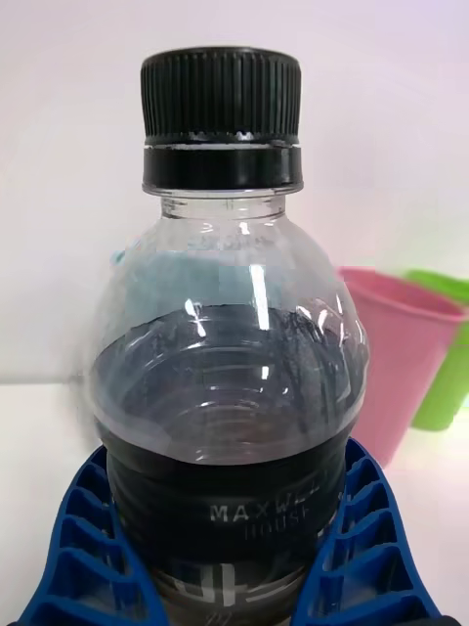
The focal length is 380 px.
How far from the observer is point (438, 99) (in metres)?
0.536

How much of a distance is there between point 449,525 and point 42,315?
0.527 m

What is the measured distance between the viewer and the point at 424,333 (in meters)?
0.402

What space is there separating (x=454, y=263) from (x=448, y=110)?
264 millimetres

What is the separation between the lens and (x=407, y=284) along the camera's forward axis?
1.758 ft

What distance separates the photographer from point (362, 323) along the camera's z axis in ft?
1.393

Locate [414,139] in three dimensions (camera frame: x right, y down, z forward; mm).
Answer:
(263, -254, 550)

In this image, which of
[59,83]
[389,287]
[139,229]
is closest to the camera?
[59,83]

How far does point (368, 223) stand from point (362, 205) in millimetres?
33

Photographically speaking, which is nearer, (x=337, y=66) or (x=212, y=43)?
(x=212, y=43)

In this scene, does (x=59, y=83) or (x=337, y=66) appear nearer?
(x=59, y=83)

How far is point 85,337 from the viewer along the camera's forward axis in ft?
1.623

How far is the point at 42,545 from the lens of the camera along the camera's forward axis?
307mm

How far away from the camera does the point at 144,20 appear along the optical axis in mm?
372

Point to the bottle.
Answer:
(229, 392)

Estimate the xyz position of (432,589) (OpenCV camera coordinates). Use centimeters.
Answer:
(17.8, 24.5, 34.1)

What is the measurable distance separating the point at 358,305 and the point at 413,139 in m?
0.299

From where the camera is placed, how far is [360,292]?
421 millimetres
